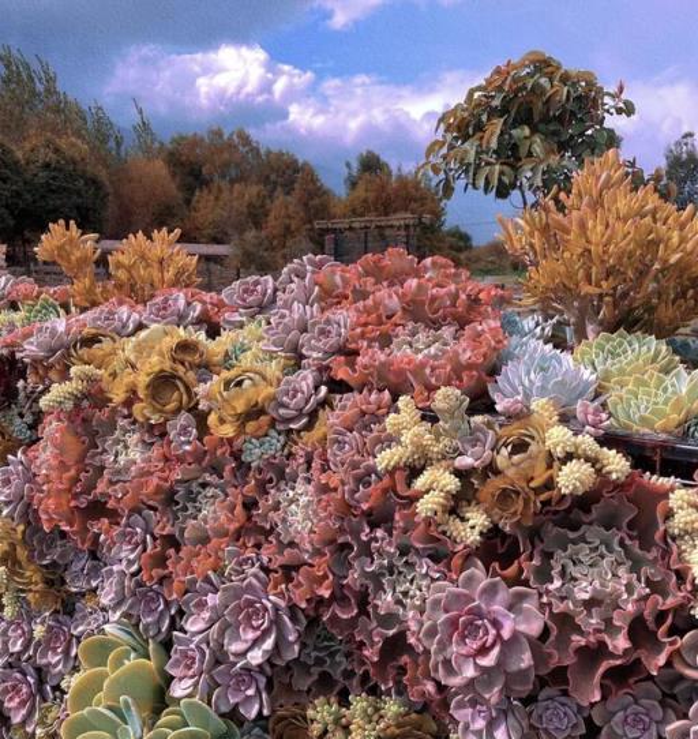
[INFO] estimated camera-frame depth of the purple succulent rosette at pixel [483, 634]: 1.44 metres.
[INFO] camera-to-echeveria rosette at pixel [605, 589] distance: 1.43 metres.
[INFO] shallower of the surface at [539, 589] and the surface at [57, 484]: The surface at [539, 589].
